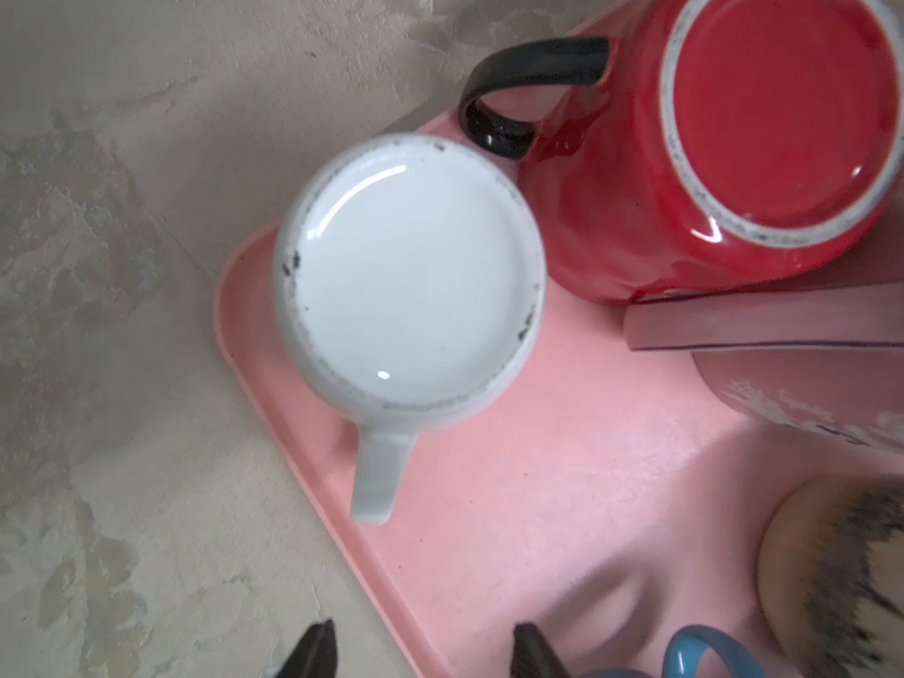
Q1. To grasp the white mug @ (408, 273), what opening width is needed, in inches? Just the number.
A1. 2.2

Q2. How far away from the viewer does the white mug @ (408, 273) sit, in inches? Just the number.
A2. 3.6

